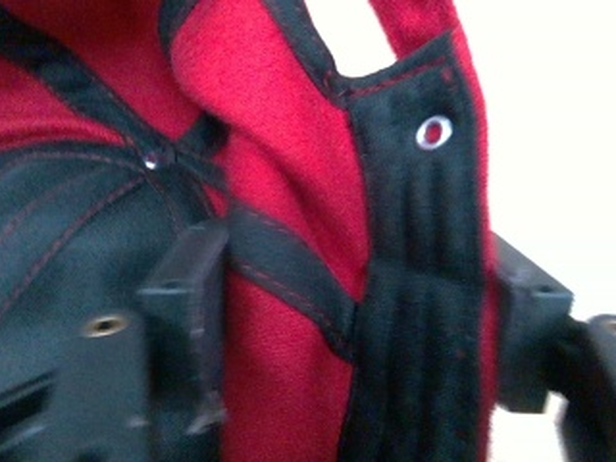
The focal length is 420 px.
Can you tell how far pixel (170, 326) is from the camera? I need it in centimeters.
6.7 cm.
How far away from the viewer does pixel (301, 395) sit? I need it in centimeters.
Somewhere near 8.8 cm.
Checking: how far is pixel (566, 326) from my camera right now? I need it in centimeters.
Pixel (566, 326) sits about 6.9 cm away.
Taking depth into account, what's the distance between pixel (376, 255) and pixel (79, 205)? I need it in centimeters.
7.4 cm or so.
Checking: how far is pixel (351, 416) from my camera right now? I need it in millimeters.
Roughly 93 mm.
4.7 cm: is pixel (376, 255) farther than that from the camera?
Yes
